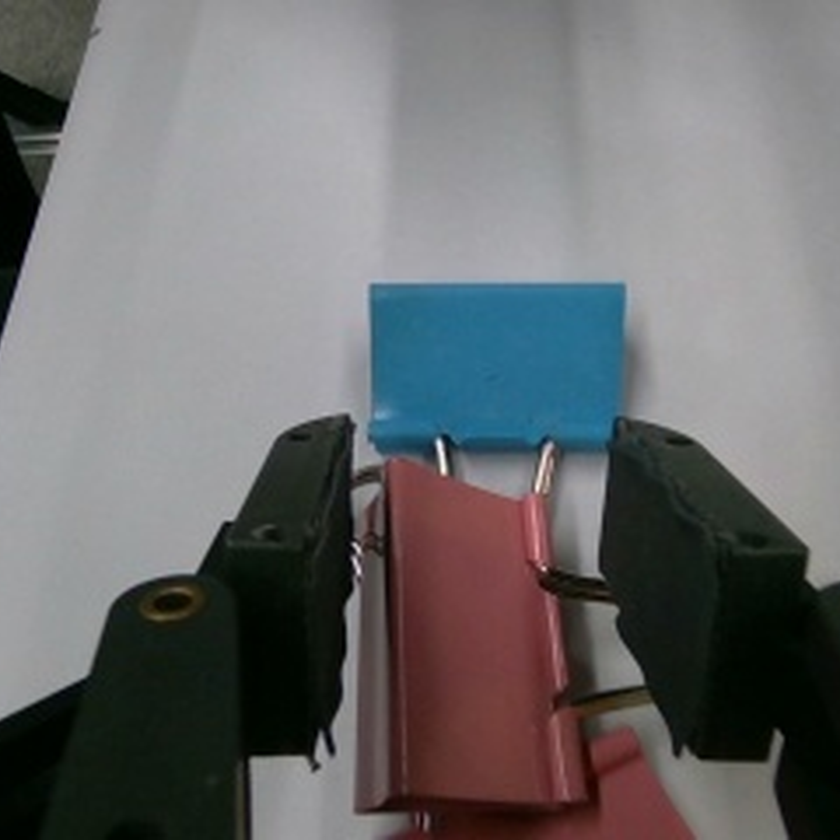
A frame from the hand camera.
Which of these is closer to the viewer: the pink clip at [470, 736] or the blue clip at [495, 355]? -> It's the pink clip.
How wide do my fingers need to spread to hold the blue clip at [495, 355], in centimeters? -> Around 2.7cm across.
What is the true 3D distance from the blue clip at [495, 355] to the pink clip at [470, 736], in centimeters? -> That's roughly 5.9cm.
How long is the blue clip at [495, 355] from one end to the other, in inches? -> Somewhere around 1.6in.
